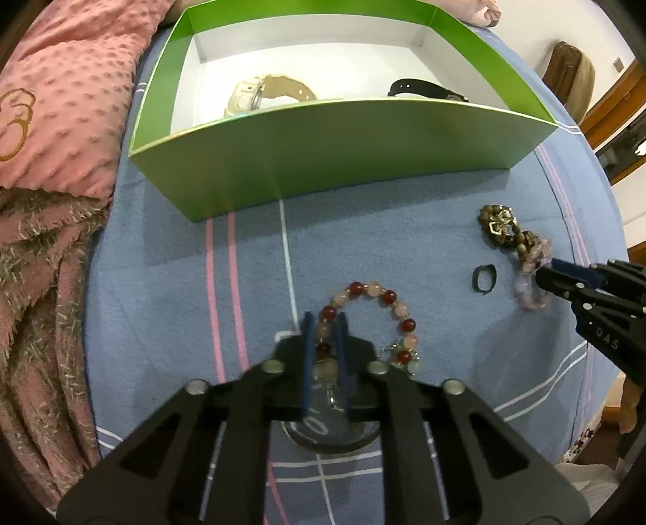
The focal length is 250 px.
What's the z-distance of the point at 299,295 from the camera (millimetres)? 133 millimetres
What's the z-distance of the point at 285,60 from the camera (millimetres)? 183 millimetres
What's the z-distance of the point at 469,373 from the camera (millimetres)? 128 millimetres
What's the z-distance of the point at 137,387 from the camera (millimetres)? 108 millimetres
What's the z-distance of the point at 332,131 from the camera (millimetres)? 97 millimetres
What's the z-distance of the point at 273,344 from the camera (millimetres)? 125 millimetres
